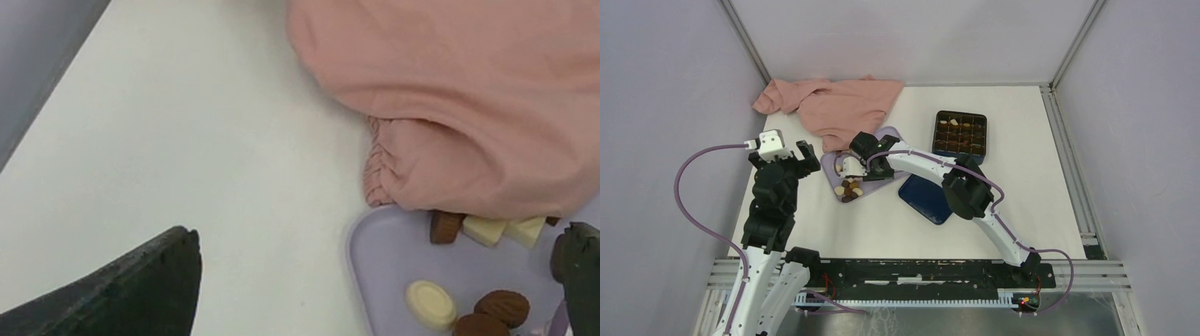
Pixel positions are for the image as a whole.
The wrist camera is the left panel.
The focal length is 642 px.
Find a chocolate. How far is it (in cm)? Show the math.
Location: (482, 335)
Endpoints: (452, 334), (510, 334)
Size in pixels = 510 - 452 = 58 px
Real size: about 3.7 cm
Distance from the camera = focal length * real size / size in pixels = 642 * 3.7 / 58 = 41.0 cm
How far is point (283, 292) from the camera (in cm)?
42.3
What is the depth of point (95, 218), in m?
0.437
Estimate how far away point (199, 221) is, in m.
0.444
